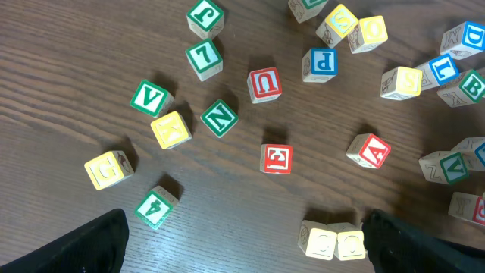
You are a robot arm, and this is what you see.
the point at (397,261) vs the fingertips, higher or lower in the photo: Lower
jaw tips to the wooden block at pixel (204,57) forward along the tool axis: 19.8 cm
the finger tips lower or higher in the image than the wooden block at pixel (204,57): Lower
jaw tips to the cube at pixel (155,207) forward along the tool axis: 11.9 cm
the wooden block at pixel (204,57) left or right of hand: Left
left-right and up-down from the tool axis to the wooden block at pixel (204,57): Left 4.1 cm, up 3.3 cm
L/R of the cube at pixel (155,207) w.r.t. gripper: Left
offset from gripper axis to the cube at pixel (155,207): Left 8.8 cm, down 10.0 cm
